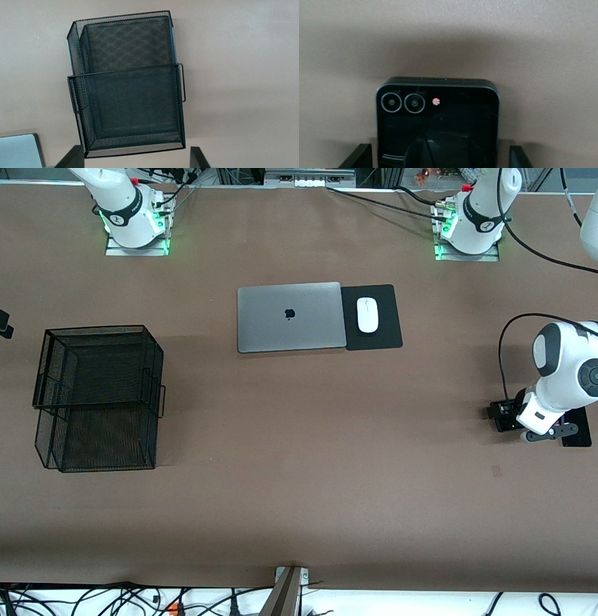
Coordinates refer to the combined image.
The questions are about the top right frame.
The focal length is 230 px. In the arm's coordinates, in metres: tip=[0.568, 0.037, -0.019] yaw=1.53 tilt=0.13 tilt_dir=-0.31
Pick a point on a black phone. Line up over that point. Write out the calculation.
Black phone: at (438, 144)
Spot straight below the gripper: (441, 150)
Gap right in the picture ≈ 0.002 m
Gap up in the picture ≈ 0.021 m
Picture right, in the arm's axes = (cos(yaw), sin(yaw)) = (cos(1.53), sin(1.53)) = (0.041, 0.999)
Picture up, in the arm's axes = (-sin(yaw), cos(yaw)) = (-0.999, 0.041)
Move = gap right · picture right + gap up · picture up = 0.002 · (0.041, 0.999) + 0.021 · (-0.999, 0.041) = (-0.021, 0.003) m
Target = tip + move = (0.568, 0.037) + (-0.021, 0.003) = (0.547, 0.040) m
Distance to move = √((-0.021)² + 0.003²) = 0.021 m
Lined up before moving (within 0.02 m)? 0.021 ≥ 0.02, so no
